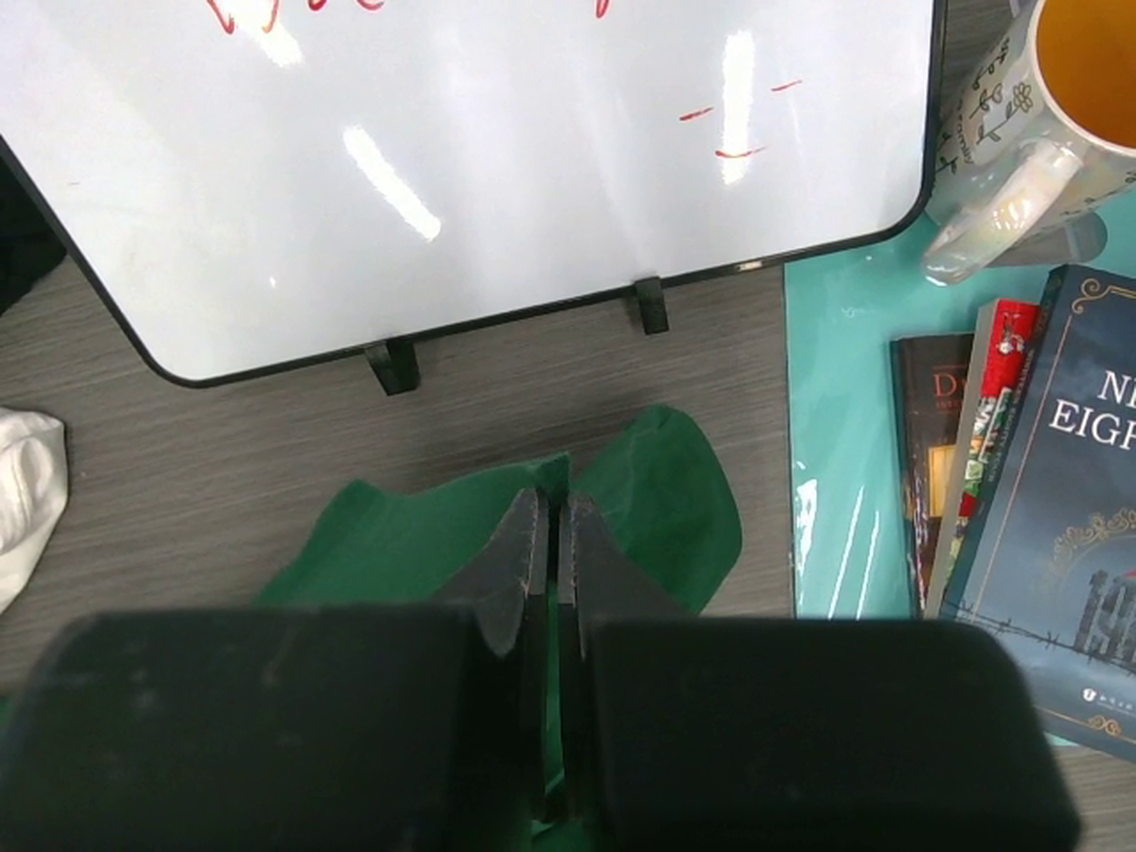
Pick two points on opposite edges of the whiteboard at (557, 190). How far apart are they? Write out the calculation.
Real span ≈ 41.7 cm
Opposite edges: (39, 190), (920, 190)
Span in the image = 920 - 39 = 881 px
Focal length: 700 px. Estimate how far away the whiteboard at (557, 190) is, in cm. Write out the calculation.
Depth = focal length · real span / span in the image = 700 · 41.7 / 881 = 33.1 cm
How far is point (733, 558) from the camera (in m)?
0.327
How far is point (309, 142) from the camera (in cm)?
31.3
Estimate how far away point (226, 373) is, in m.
0.383
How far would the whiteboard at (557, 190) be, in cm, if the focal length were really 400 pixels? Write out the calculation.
Depth = focal length · real span / span in the image = 400 · 41.7 / 881 = 18.9 cm
